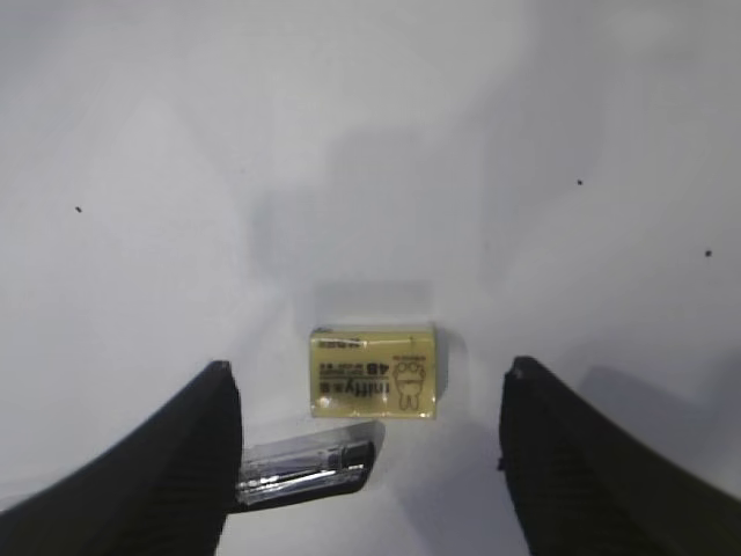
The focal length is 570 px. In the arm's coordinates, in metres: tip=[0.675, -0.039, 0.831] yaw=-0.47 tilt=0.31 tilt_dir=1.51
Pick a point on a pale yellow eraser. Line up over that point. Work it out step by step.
Pale yellow eraser: pixel (368, 371)
Spot straight below the gripper: (376, 346)
Offset right in the picture ~ -0.003 m
Offset up in the picture ~ -0.006 m
Picture right, in the arm's axes = (cos(yaw), sin(yaw)) = (cos(-0.47), sin(-0.47)) = (0.892, -0.453)
Picture up, in the arm's axes = (-sin(yaw), cos(yaw)) = (0.453, 0.892)
Move = offset right * picture right + offset up * picture up = -0.003 * (0.892, -0.453) + (-0.006) * (0.453, 0.892) = (-0.005, -0.004) m
New position = tip + move = (0.675, -0.039) + (-0.005, -0.004) = (0.670, -0.043) m
Length of the move = sqrt((-0.005)**2 + (-0.004)**2) = 0.006 m
Lined up before moving (within 0.02 m)? 0.006 < 0.02, so yes
